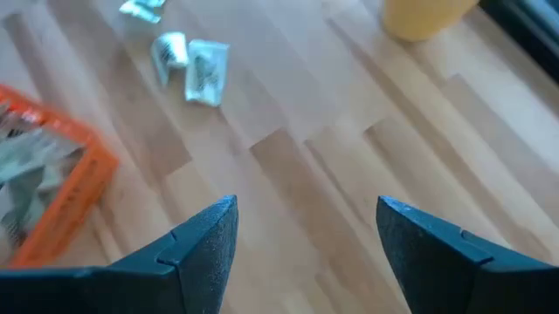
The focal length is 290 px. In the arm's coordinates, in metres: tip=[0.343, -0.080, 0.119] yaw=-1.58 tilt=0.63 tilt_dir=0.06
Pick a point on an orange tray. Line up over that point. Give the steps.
Orange tray: pixel (53, 234)
Where the gripper would land: (304, 222)
Offset right in the image ≈ -0.176 m
Offset up in the image ≈ -0.011 m
Image right, in the arm's axes = (cos(yaw), sin(yaw)) = (cos(-1.58), sin(-1.58)) = (-0.009, -1.000)
Image up, in the arm's axes = (-sin(yaw), cos(yaw)) = (1.000, -0.009)
Move = offset right * image right + offset up * image up = -0.176 * (-0.009, -1.000) + (-0.011) * (1.000, -0.009) = (-0.009, 0.176) m
Goal = tip + move = (0.343, -0.080) + (-0.009, 0.176) = (0.334, 0.096) m
Distance to move = sqrt((-0.009)^2 + 0.176^2) = 0.176 m
Lined up before the move (within 0.02 m)? 0.176 >= 0.02, so no
